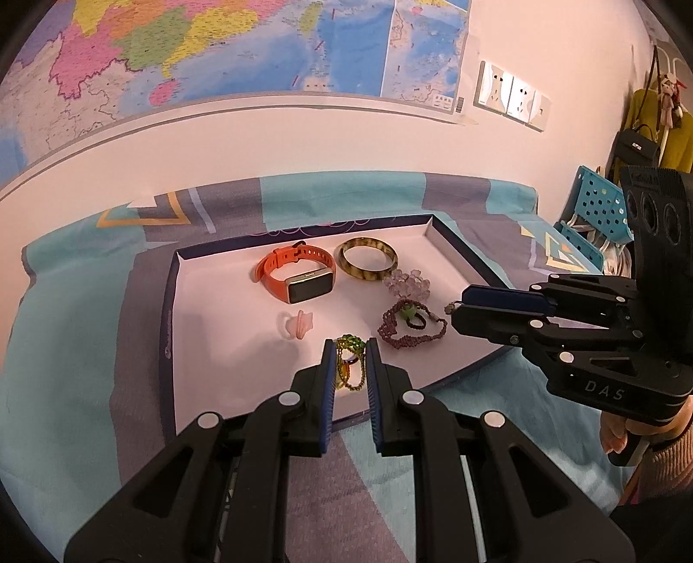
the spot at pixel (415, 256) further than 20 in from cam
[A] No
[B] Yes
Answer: A
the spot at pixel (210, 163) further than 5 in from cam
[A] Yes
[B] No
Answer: A
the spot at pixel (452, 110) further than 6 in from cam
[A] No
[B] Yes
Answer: B
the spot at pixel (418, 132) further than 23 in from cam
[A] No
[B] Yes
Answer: A
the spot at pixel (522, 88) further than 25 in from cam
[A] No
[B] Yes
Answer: A
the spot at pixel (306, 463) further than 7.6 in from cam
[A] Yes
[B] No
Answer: B
